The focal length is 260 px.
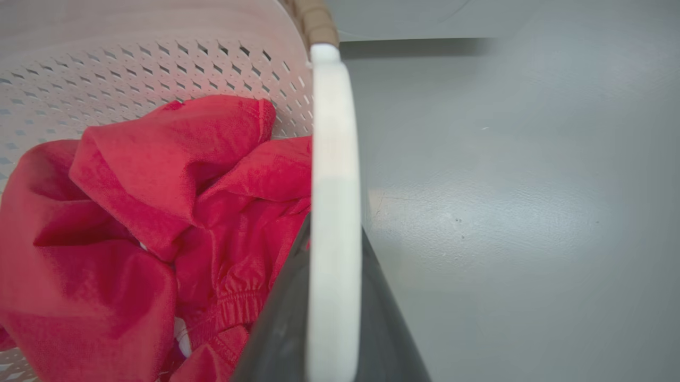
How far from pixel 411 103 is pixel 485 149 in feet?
0.24

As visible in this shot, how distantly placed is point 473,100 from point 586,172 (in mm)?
107

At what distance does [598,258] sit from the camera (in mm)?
200

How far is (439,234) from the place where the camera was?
8.47 inches

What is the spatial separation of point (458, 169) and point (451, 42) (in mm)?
114

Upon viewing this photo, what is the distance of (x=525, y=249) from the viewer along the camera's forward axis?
8.30 inches

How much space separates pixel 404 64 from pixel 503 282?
0.20 metres

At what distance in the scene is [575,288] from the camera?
0.20m

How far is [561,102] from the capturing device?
0.21 metres

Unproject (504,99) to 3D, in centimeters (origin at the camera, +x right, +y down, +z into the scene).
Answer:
(14.0, -9.5, 22.2)

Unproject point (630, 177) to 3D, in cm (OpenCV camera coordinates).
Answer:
(22.9, -2.6, 19.8)

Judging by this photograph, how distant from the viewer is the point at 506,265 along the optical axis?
0.21m

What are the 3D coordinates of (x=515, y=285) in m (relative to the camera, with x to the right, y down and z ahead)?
(0.140, 0.060, 0.209)

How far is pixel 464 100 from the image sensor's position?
0.23 m

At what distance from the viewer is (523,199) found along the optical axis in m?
0.21

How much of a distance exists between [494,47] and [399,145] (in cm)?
12.0

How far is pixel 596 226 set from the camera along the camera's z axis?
0.20m

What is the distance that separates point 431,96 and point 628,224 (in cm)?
18.6
